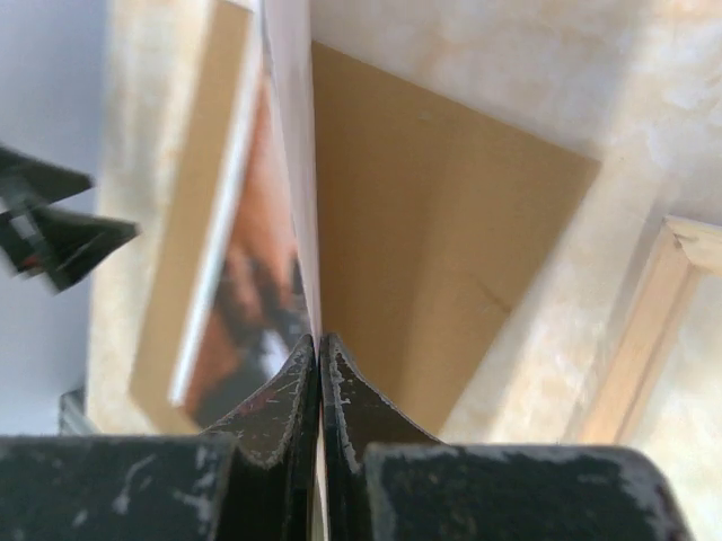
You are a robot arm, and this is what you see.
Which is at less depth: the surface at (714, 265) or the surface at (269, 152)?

the surface at (714, 265)

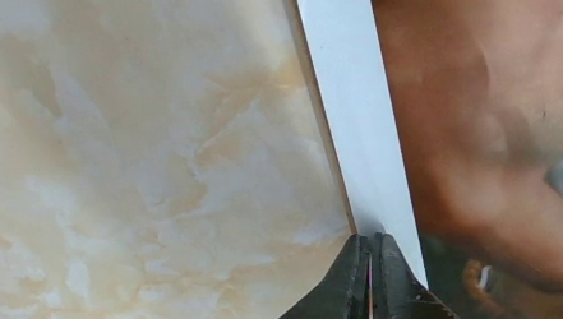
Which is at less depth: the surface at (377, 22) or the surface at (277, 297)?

the surface at (377, 22)

